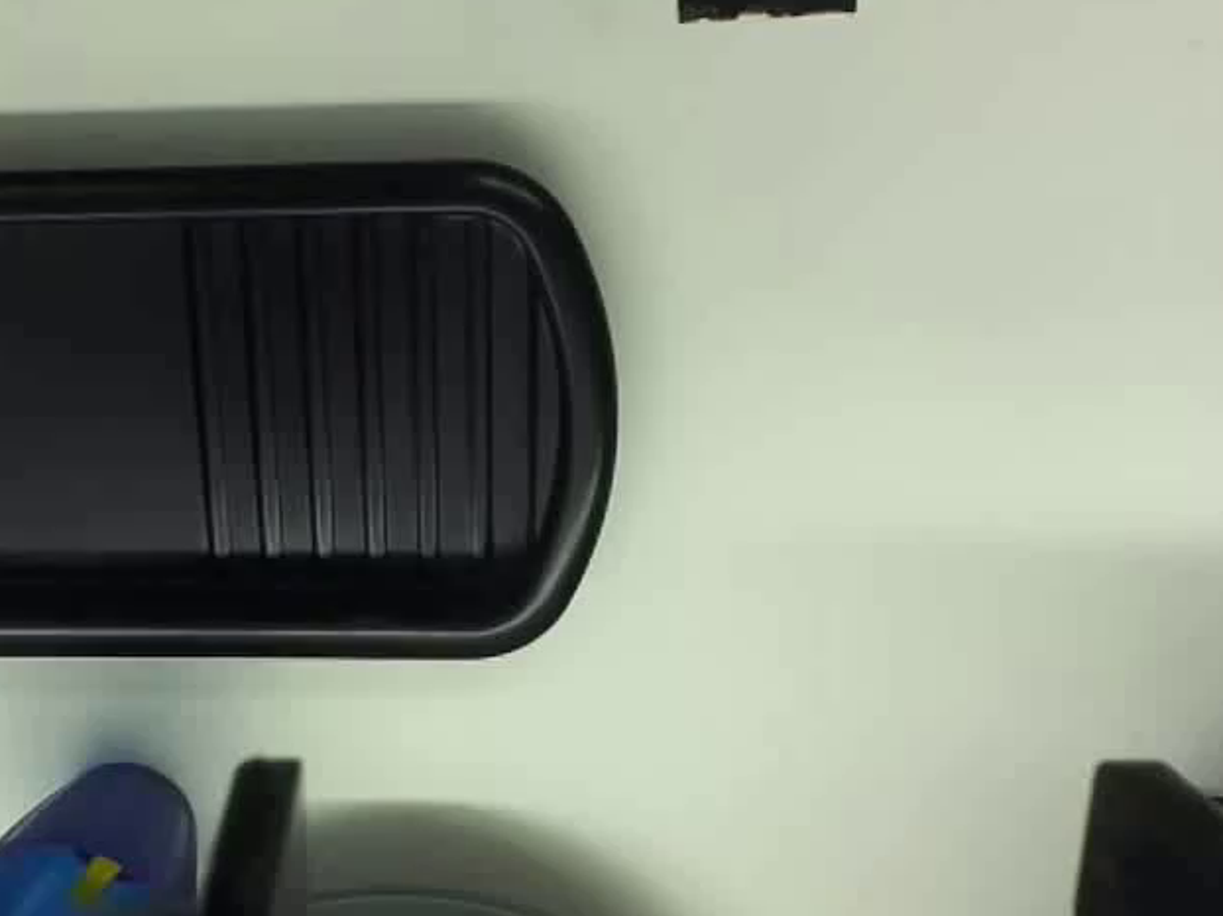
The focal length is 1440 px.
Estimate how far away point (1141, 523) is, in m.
0.460
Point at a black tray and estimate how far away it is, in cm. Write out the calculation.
Location: (205, 398)
Endpoints: (199, 171), (199, 651)
Size in pixels = 651 - 171 = 480 px
Actual size ≈ 15.0 cm
Depth = focal length * actual size / size in pixels = 1440 * 15.0 / 480 = 45.0 cm
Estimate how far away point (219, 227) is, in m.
0.445
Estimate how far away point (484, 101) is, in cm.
43.0
